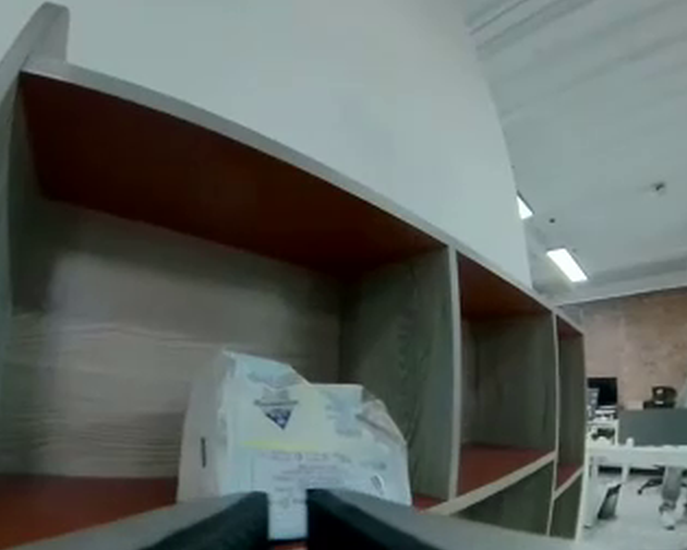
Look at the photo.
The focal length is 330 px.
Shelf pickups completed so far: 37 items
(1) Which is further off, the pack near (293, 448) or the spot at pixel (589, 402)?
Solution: spot at pixel (589, 402)
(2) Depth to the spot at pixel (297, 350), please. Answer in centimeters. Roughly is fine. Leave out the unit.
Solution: 31
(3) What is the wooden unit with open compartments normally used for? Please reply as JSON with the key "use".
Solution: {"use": "storing and displaying items"}
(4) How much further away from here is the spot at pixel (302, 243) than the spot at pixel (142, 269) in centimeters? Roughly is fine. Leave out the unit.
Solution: 5
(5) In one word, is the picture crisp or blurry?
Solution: Blurry
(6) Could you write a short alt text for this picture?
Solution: A crumpled white package with printed labels sits in a wooden shelf unit in an office-like room.
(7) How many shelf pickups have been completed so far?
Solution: So far, 37 items have been picked up from the shelf.
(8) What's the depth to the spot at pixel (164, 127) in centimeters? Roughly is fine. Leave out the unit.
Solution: 15
